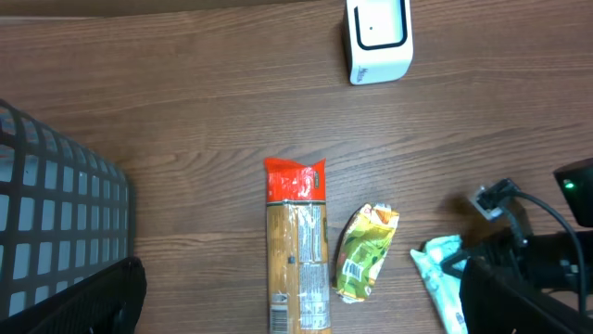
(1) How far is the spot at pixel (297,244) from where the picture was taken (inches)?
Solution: Somewhere near 16 in.
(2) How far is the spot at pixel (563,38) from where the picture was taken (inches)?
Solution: Somewhere near 20 in.
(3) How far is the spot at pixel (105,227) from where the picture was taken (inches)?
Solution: Somewhere near 14 in.
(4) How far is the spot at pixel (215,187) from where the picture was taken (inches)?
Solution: Somewhere near 18 in.
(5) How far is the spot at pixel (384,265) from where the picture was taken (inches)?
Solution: Somewhere near 17 in.
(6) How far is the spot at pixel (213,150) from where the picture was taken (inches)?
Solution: Somewhere near 18 in.
